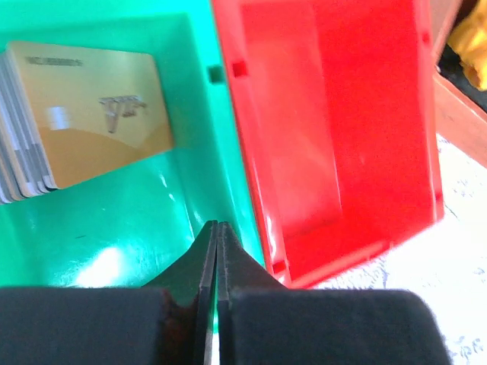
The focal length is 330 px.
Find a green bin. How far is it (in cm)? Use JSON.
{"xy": [97, 235], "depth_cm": 19.5}
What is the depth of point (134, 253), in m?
0.205
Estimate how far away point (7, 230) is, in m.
0.168
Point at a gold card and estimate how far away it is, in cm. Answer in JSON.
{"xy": [97, 112], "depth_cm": 14.4}
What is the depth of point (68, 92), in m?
0.131
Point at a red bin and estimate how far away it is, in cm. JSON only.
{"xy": [329, 66], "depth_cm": 23.1}
